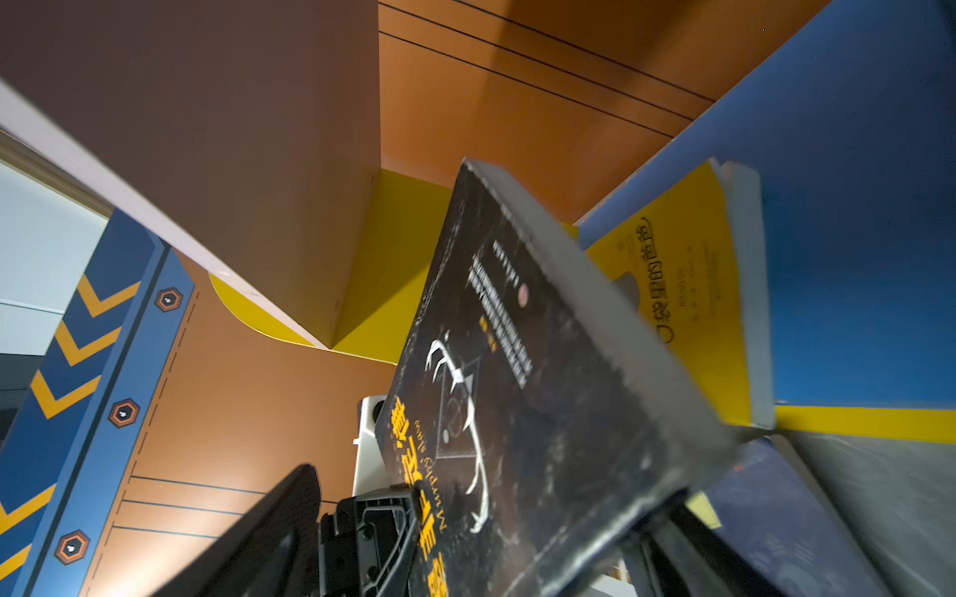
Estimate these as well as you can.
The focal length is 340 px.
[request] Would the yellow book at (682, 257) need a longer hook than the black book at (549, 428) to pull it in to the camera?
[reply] Yes
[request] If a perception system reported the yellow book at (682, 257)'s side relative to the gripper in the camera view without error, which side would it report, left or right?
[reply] Right
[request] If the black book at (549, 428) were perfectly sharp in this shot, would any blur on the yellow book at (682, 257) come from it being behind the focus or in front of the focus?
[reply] Behind the focus
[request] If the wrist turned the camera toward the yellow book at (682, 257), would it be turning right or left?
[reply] Right
